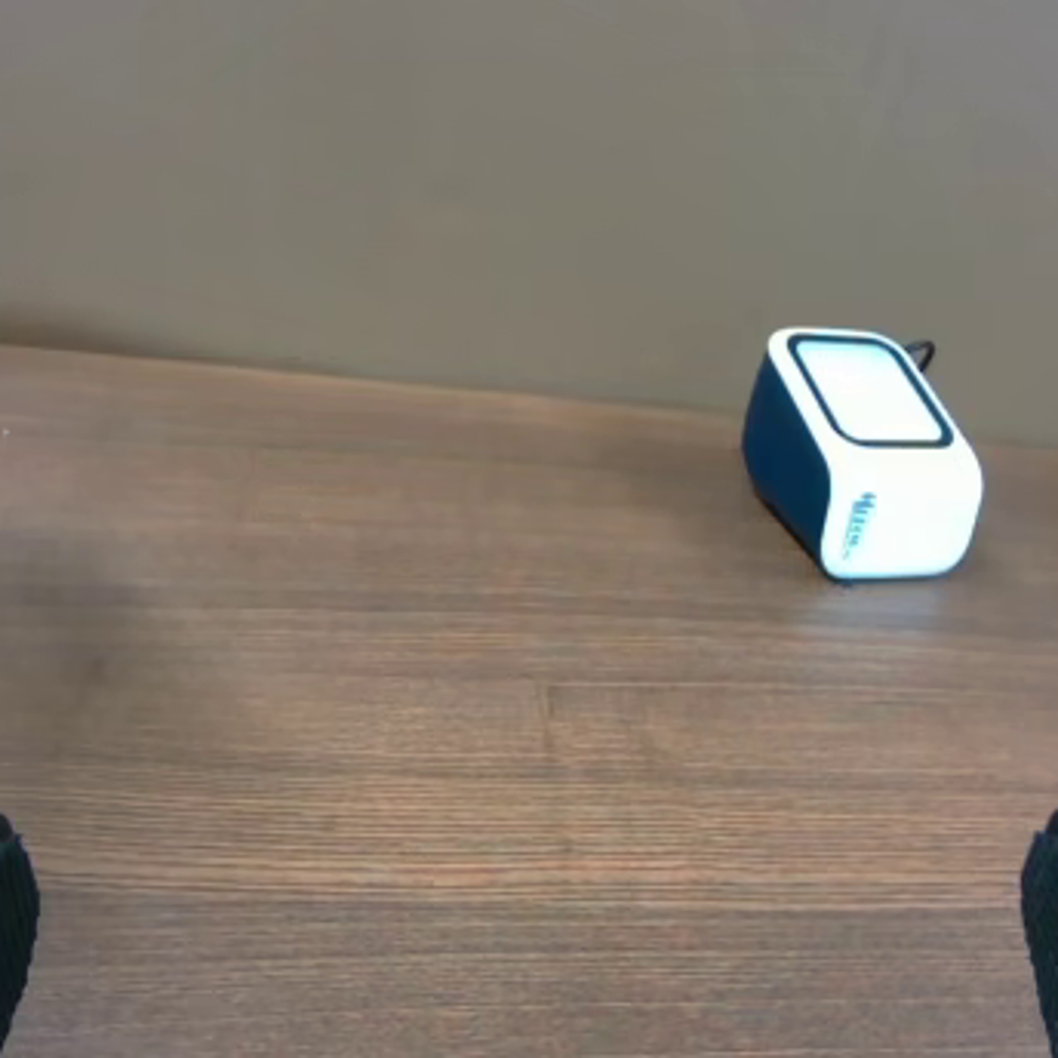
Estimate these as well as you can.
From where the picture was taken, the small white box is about 476 millimeters away.
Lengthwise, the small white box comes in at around 144 millimeters.
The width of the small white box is 102 millimeters.
